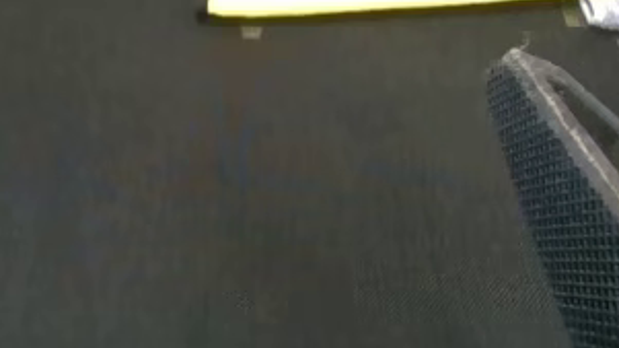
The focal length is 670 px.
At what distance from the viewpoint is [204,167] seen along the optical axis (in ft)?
1.20

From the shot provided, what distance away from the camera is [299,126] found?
0.39m

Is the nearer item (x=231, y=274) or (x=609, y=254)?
(x=609, y=254)

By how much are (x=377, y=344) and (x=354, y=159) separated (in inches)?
4.13

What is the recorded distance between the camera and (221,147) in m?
0.38

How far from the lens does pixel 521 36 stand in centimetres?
45.3

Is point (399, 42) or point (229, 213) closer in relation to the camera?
point (229, 213)

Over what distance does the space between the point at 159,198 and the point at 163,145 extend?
0.118ft

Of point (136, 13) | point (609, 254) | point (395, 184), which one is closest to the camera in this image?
point (609, 254)

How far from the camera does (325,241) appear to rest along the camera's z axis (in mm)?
350

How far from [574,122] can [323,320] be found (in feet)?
0.76

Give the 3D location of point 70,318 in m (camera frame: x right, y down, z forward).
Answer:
(-0.113, 0.069, 0.306)

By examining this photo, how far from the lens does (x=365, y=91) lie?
412 mm

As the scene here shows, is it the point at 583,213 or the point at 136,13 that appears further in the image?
the point at 136,13

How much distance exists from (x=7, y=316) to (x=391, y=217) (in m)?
0.20

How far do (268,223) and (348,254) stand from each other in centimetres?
4.3

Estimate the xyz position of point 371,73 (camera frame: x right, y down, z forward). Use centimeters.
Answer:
(3.6, -6.3, 42.2)

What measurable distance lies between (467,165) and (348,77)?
0.286 ft

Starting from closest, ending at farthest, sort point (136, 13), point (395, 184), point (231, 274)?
point (231, 274), point (395, 184), point (136, 13)

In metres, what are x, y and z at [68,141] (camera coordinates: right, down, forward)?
(-0.137, -0.018, 0.363)

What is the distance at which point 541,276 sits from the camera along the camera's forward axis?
1.163ft

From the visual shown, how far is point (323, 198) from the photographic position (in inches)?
14.35

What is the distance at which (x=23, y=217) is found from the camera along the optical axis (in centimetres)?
33.3
